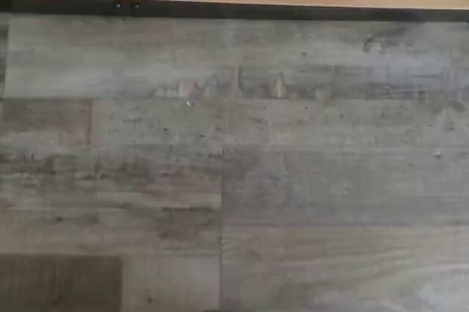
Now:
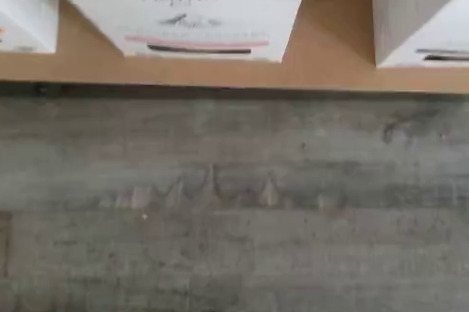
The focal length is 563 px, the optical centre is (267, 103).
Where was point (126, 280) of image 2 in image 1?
[176, 147]
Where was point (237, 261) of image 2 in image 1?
[256, 135]
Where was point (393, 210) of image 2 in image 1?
[370, 100]
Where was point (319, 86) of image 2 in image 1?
[316, 3]
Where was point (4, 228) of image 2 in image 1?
[87, 110]
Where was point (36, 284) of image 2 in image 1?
[111, 149]
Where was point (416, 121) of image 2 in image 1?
[388, 36]
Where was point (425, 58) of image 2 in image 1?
out of view
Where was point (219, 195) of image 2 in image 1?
[242, 89]
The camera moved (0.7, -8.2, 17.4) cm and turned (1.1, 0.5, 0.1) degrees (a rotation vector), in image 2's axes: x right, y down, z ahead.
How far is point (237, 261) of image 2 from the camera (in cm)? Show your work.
In image 1: (256, 135)
Lens distortion: small
With the camera's turn undone = (256, 135) rotated by (-1.1, -0.5, -0.1) degrees = (251, 146)
Parallax in y = 146 − 261 = -115 px
Pixels from centre = 146 − 103 = 43 px
Depth = (focal length × move down − pixels from centre × move ahead) / parallax = (563 × (-8.2) − 43 × 17.4) / (-115) = (-4616.6 − 748.2) / (-115) = -5364.8 / (-115) = 46.7 cm
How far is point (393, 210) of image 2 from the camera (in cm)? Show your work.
In image 1: (370, 100)
Lens distortion: small
With the camera's turn undone = (370, 100) rotated by (-1.1, -0.5, -0.1) degrees = (365, 111)
Parallax in y = 111 − 210 = -99 px
Pixels from centre = 111 − 103 = 8 px
Depth = (focal length × move down − pixels from centre × move ahead) / parallax = (563 × (-8.2) − 8 × 17.4) / (-99) = (-4616.6 − 139.2) / (-99) = -4755.8 / (-99) = 48.0 cm
